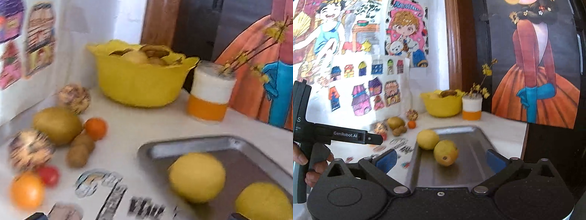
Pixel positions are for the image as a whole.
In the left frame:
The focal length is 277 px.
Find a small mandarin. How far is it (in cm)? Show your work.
Location: (95, 129)
Opposite edges: (88, 119), (104, 136)
Size in pixels = sqrt((104 - 88)^2 + (136 - 119)^2) = 23 px
Actual size ≈ 3.4 cm
Distance = focal length * actual size / size in pixels = 277 * 3.4 / 23 = 40.9 cm
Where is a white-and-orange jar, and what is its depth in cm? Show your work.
Location: (210, 97)
Opposite edges: (205, 120), (217, 64)
Size in pixels = sqrt((217 - 205)^2 + (120 - 64)^2) = 57 px
Actual size ≈ 11.1 cm
Distance = focal length * actual size / size in pixels = 277 * 11.1 / 57 = 53.9 cm
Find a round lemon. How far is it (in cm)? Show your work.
Location: (196, 177)
Opposite edges: (178, 157), (217, 196)
Size in pixels = sqrt((217 - 178)^2 + (196 - 157)^2) = 55 px
Actual size ≈ 6.0 cm
Distance = focal length * actual size / size in pixels = 277 * 6.0 / 55 = 30.2 cm
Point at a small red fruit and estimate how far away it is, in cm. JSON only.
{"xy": [49, 175], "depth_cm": 28.3}
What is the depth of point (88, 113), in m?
0.476
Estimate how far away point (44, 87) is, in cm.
40.5
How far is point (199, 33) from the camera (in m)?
0.788
